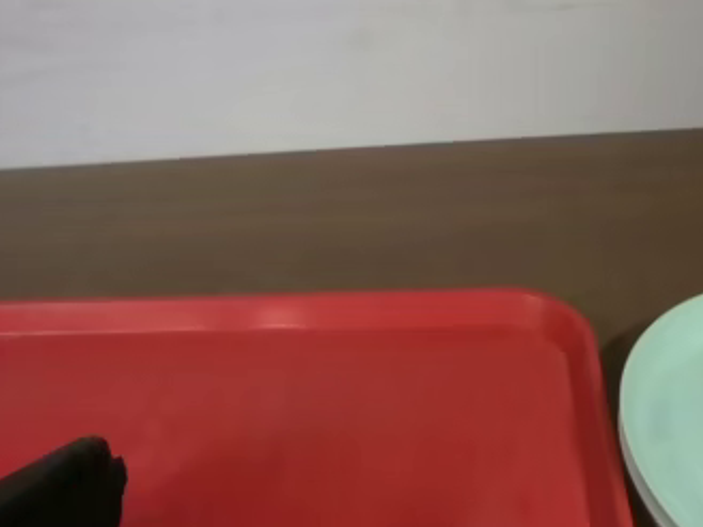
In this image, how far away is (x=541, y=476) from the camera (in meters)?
0.29

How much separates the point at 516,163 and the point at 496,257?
0.466 feet

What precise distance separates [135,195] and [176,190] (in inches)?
1.31

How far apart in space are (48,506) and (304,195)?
47.7 cm

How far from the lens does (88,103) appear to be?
64.1 cm

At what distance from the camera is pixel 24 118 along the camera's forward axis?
0.66 metres

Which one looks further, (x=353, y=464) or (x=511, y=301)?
(x=511, y=301)

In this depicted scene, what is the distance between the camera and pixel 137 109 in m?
0.64

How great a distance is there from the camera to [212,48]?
59.3 cm

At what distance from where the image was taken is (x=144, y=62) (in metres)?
0.61

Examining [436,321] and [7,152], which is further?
[7,152]

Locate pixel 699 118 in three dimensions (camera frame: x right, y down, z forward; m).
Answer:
(0.301, -0.125, 0.559)

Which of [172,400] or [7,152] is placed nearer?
[172,400]

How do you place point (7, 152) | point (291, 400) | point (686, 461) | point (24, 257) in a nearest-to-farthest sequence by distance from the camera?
point (686, 461)
point (291, 400)
point (24, 257)
point (7, 152)

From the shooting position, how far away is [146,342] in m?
0.42

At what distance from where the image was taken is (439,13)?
0.55 meters

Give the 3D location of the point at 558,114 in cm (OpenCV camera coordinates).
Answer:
(18.0, -12.9, 57.7)

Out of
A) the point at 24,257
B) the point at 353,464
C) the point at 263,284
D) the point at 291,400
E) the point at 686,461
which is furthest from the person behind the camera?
the point at 24,257

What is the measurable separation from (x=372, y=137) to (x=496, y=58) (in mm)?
130

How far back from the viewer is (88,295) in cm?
47.5

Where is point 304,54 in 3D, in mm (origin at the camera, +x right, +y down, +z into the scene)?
(-38, -176, 584)

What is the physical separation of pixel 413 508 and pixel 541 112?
15.55 inches

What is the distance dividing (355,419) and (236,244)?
0.674 ft
